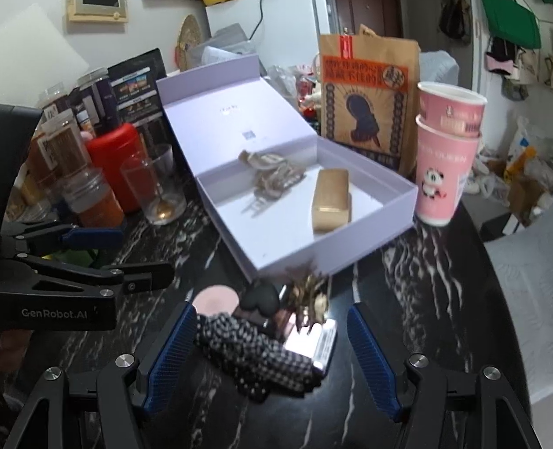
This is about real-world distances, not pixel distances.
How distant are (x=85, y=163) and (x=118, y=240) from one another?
0.818ft

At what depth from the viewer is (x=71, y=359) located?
0.228 m

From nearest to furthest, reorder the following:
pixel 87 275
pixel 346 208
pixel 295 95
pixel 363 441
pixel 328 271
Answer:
1. pixel 87 275
2. pixel 363 441
3. pixel 328 271
4. pixel 346 208
5. pixel 295 95

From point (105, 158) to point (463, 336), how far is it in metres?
0.548

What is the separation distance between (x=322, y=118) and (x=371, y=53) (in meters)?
0.144

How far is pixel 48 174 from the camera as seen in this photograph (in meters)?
0.325

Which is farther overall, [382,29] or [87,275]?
[382,29]

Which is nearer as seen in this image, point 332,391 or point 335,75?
point 332,391

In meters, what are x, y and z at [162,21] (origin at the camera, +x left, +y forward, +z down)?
(0.416, 0.728, -0.754)

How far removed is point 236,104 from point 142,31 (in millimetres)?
578

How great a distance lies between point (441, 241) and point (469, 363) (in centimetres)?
16.6

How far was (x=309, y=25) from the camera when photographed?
885mm

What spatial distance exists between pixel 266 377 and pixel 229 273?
14.8cm

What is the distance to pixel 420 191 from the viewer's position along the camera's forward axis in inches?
12.31

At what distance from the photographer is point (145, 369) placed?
0.069 m

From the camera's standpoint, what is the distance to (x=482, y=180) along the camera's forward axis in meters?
1.502

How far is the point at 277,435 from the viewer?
0.167 metres

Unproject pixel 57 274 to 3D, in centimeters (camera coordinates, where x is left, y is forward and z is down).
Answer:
(11.5, 10.7, 2.5)

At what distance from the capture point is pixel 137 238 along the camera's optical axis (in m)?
0.393

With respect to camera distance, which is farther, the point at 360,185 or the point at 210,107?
the point at 210,107

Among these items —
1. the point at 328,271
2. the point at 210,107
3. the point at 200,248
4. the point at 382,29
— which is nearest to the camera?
the point at 328,271

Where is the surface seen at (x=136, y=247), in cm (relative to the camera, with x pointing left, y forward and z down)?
(21.5, 37.7, 3.4)

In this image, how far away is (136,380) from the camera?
0.222 feet
